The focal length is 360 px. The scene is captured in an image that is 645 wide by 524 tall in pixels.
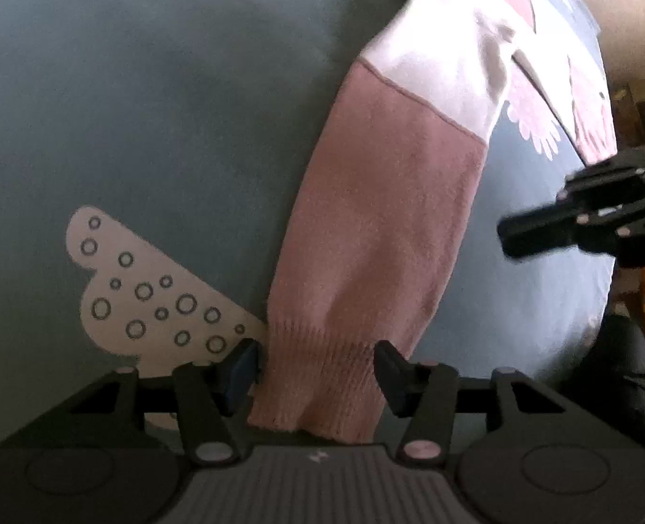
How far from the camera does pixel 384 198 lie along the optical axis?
194 mm

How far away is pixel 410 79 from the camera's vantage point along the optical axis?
222 millimetres

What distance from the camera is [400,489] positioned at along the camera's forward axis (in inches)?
2.01

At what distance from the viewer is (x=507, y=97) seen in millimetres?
284

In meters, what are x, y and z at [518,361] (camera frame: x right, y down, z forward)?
(0.153, 0.077, 0.240)

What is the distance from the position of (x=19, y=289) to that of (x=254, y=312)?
11.3 centimetres

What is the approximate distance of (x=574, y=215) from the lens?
18.0cm

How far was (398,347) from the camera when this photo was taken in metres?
0.180

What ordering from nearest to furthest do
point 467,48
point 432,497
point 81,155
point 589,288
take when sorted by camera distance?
point 432,497 → point 81,155 → point 467,48 → point 589,288

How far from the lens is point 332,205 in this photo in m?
0.181

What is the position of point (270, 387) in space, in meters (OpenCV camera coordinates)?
(-0.024, 0.057, 0.154)

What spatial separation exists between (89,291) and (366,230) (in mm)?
138

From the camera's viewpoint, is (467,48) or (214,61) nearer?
(214,61)

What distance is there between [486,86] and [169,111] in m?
0.254

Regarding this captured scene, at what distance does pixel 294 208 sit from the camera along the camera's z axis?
17.6 centimetres

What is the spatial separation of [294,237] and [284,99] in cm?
8.1

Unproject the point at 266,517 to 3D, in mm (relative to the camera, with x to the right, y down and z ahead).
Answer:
(-9, 40, 45)

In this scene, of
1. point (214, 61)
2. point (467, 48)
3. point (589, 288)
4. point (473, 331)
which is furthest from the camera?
point (589, 288)

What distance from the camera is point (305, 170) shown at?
0.600ft

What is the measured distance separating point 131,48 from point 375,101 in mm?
151

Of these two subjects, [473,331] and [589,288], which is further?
[589,288]

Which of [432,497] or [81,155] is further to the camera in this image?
[81,155]

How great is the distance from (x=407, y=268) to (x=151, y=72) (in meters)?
0.176
